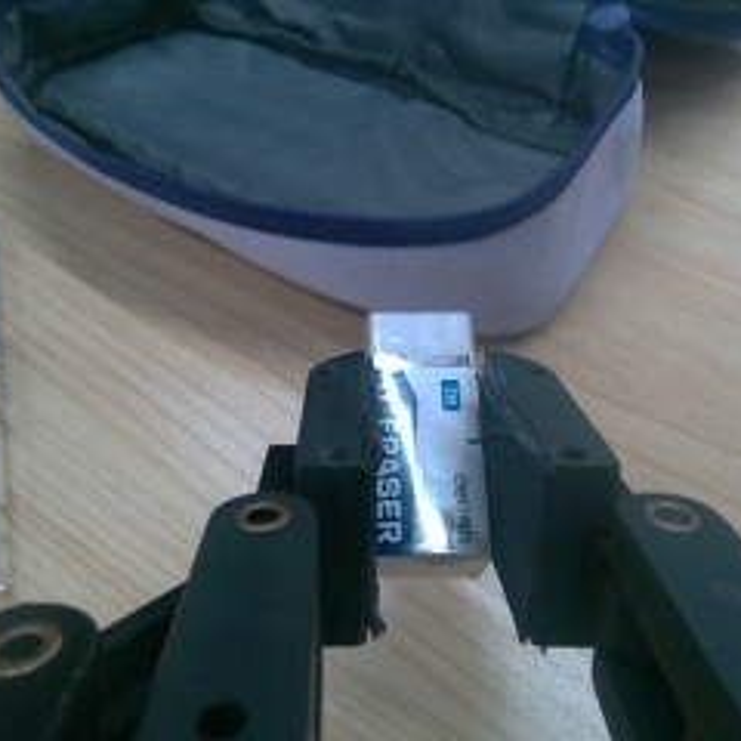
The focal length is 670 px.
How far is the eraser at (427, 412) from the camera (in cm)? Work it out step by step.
Actual span ~ 3.6 cm
Edge pixels: (423, 314), (434, 564)
Span in pixels = sqrt((434 - 423)**2 + (564 - 314)**2) = 250 px
Depth = focal length * actual span / span in pixels = 670 * 3.6 / 250 = 9.6 cm
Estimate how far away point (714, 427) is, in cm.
15.5
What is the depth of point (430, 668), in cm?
12.8
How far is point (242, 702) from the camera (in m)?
0.047
